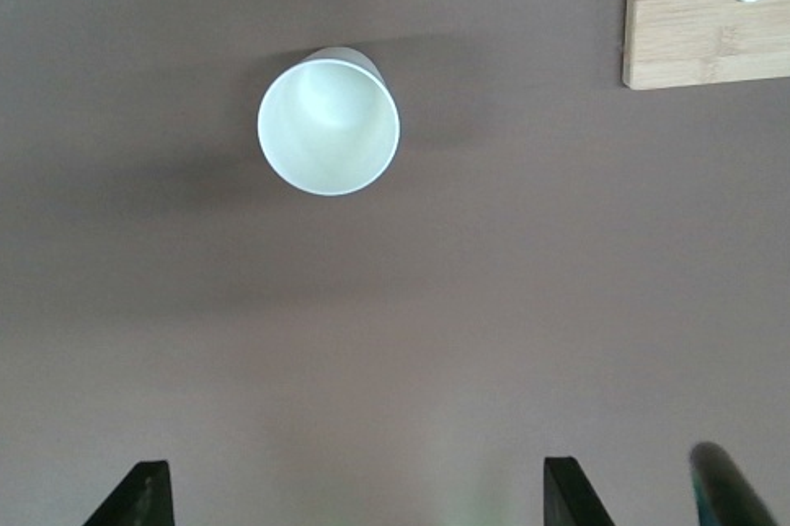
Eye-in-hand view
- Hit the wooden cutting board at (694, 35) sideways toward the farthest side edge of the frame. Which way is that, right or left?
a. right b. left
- b
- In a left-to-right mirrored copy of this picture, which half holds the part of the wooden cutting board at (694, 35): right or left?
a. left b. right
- a
